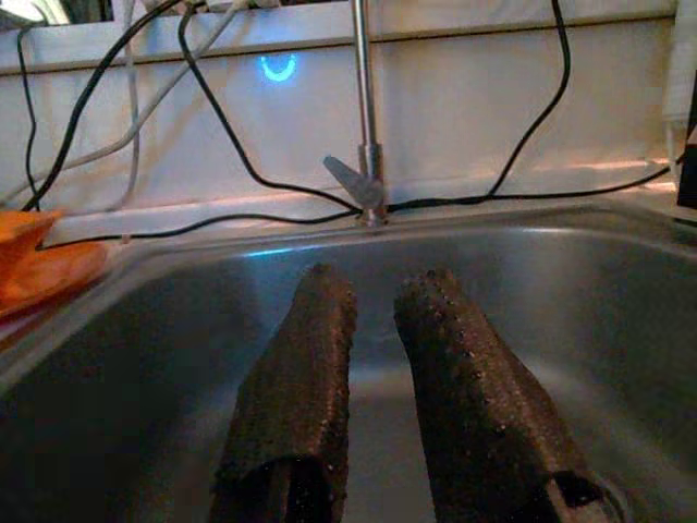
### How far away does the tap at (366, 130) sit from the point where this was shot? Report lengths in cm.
46.2 centimetres

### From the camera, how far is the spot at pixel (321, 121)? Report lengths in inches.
19.8 inches

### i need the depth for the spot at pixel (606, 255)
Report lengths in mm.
406 millimetres

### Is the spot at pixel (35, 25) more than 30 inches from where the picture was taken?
no

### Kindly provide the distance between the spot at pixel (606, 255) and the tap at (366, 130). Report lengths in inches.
10.4 inches

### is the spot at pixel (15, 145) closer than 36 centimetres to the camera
no

